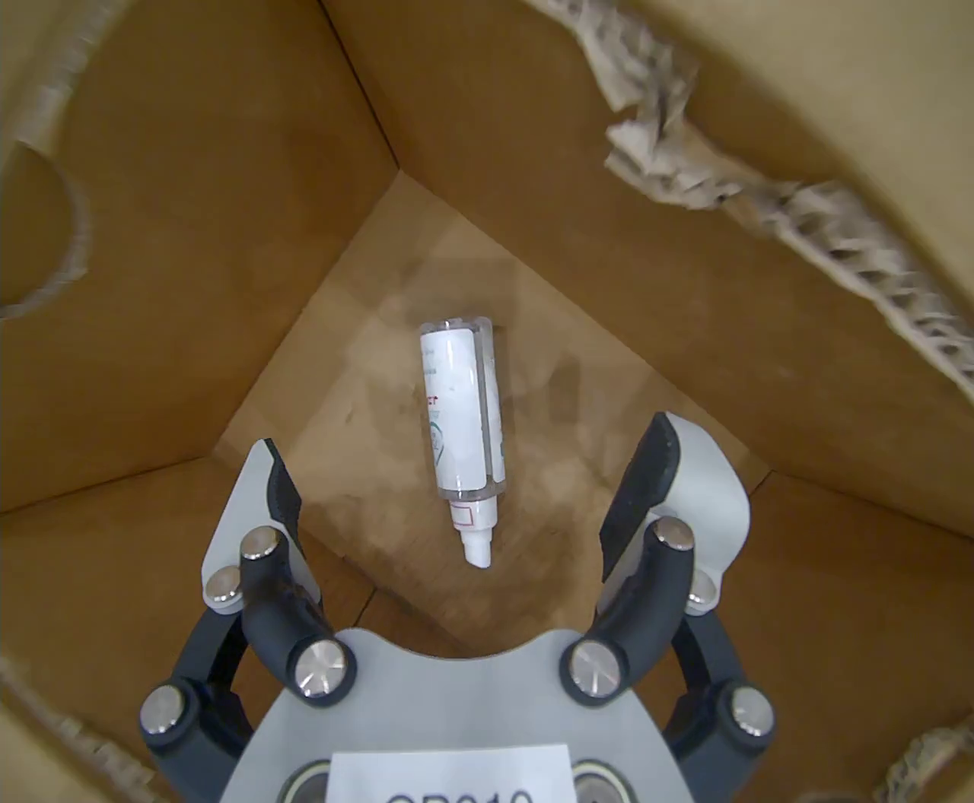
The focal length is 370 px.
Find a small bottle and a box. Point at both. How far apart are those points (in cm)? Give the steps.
Small bottle: at (460, 427), depth ~ 19.2 cm
Box: at (191, 303), depth ~ 15.3 cm
Offset in the image plane ~ 12.7 cm
Depth offset = 19.2 - 15.3 = 3.9 cm
Distance = sqrt(offset in the image plane**2 + depth offset**2) = sqrt(12.7**2 + 3.9**2) = 13.3 cm
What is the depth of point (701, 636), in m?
0.08
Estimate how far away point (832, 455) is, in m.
0.14
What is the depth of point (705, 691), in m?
0.07
